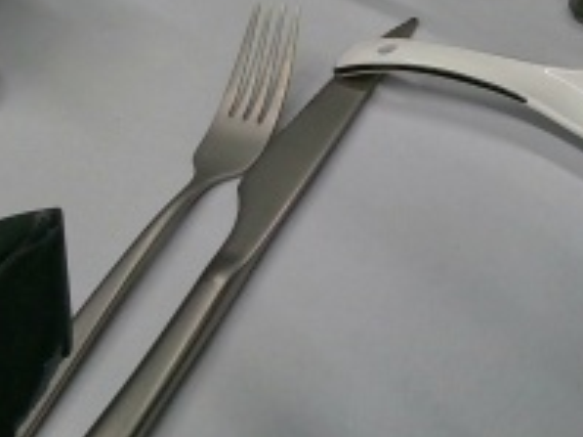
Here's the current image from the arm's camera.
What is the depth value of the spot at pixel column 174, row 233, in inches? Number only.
7.6
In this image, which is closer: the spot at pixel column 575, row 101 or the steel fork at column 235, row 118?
spot at pixel column 575, row 101
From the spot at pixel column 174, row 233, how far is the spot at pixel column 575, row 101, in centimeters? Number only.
12.3
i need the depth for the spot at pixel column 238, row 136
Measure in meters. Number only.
0.211
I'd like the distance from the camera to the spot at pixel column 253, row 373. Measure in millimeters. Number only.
159
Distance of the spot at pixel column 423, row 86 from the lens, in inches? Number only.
8.3
